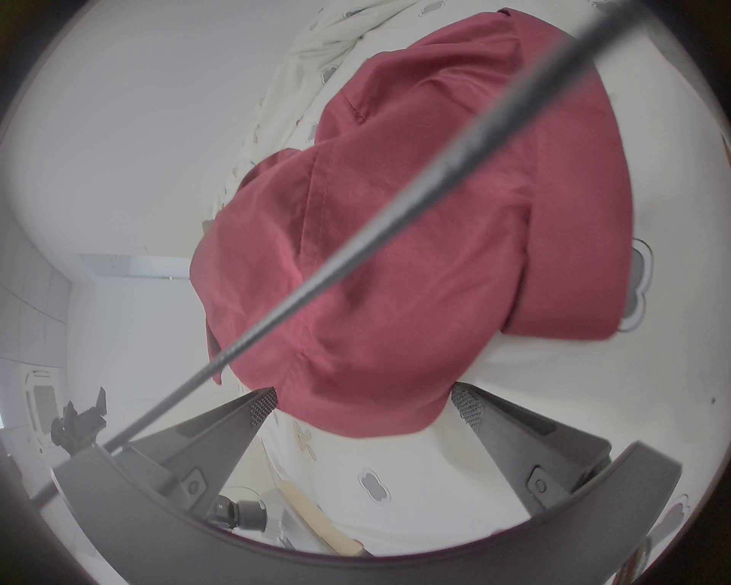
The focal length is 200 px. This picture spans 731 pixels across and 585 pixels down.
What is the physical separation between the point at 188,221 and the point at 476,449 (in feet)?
6.668

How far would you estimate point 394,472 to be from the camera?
0.135m

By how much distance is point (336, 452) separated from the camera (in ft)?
0.667

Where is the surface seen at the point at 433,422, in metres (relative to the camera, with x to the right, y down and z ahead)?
(0.046, 0.087, 0.114)

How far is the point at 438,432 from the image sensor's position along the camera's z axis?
110 millimetres

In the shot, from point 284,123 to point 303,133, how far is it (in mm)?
129

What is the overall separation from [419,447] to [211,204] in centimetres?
173.9

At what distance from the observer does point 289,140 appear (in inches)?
15.70

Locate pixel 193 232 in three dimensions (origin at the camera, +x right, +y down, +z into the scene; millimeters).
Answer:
(-1542, -546, 1387)

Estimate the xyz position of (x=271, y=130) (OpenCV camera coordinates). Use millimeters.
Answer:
(-249, -435, 403)

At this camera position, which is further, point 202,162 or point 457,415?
point 202,162

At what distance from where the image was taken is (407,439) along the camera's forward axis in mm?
129

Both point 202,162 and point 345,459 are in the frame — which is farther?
point 202,162

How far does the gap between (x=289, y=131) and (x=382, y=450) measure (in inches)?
24.81

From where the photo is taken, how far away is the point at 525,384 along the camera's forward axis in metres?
0.078

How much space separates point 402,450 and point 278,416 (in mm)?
356

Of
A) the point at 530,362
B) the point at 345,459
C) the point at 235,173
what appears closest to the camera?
the point at 530,362

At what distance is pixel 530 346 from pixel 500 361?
1.8 cm

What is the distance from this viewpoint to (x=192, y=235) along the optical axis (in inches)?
56.02

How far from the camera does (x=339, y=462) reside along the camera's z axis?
0.654 feet

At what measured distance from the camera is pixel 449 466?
0.100 meters

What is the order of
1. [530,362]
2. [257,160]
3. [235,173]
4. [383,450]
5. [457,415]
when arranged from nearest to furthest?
1. [530,362]
2. [457,415]
3. [383,450]
4. [257,160]
5. [235,173]
